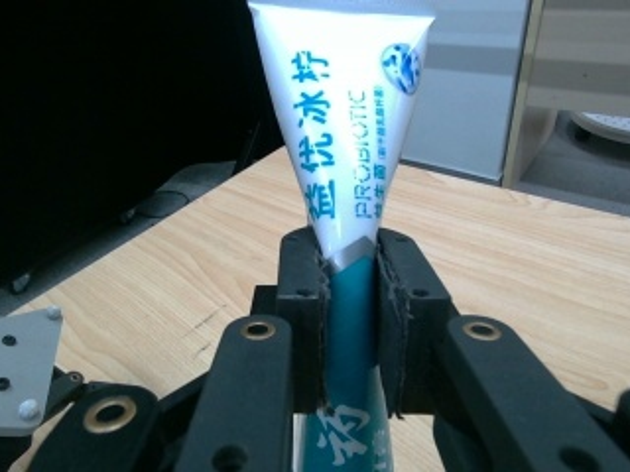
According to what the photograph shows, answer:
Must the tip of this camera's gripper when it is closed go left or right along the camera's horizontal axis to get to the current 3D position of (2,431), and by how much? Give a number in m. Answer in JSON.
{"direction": "left", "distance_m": 0.103}

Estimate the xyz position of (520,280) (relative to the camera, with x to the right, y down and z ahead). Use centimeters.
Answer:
(15.3, 3.3, 32.0)

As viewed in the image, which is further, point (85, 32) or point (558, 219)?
point (85, 32)

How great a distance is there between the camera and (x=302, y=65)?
0.287 feet

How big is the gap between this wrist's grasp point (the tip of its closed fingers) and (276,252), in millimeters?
270

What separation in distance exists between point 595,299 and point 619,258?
2.16 inches

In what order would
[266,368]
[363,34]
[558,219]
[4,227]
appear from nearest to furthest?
1. [266,368]
2. [363,34]
3. [558,219]
4. [4,227]

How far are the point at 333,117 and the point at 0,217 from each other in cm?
143.3

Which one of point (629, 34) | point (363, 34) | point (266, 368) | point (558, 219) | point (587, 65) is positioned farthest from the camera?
point (587, 65)

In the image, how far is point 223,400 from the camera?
55 millimetres

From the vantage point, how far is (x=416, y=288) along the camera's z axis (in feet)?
0.26

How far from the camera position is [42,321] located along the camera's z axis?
0.17 meters

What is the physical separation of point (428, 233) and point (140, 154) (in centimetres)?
135.7

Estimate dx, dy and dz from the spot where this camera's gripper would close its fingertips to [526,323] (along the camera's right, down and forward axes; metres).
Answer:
(0.134, 0.052, 0.174)

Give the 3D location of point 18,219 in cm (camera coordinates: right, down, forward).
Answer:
(-87.7, -5.0, 124.1)

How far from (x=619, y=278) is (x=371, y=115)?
0.31 m

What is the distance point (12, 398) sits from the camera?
13.6cm

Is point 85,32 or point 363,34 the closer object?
point 363,34

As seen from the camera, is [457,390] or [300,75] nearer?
[457,390]

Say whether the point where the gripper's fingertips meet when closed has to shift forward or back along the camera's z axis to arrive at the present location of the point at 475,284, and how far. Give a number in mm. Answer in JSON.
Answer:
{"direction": "forward", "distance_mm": 209}

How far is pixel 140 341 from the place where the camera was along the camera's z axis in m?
0.31

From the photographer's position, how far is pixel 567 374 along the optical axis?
0.25 meters

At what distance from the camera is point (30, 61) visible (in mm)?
1117

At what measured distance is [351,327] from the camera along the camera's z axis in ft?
0.29

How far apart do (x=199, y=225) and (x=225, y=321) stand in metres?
0.14

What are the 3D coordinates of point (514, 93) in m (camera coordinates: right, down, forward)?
(0.595, -0.426, 1.281)

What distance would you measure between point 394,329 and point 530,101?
1414mm
